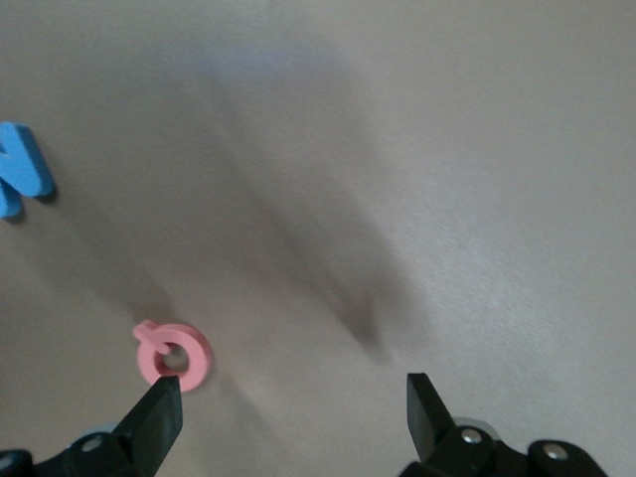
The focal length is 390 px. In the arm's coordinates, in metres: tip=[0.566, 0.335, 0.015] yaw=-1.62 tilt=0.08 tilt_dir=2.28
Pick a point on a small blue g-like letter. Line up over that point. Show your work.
Small blue g-like letter: pixel (25, 174)
Where the gripper would land: (299, 359)
Gap right in the picture ≈ -0.116 m
Gap up in the picture ≈ 0.088 m
Picture right, in the arm's axes = (cos(yaw), sin(yaw)) = (cos(-1.62), sin(-1.62)) = (-0.049, -0.999)
Picture up, in the arm's axes = (-sin(yaw), cos(yaw)) = (0.999, -0.049)
Move = gap right × picture right + gap up × picture up = -0.116 × (-0.049, -0.999) + 0.088 × (0.999, -0.049) = (0.094, 0.112) m
New position = tip + move = (0.566, 0.335) + (0.094, 0.112) = (0.660, 0.447) m
Distance to move = √(0.094² + 0.112²) = 0.146 m
Already lined up (within 0.02 m)? 0.146 ≥ 0.02, so no
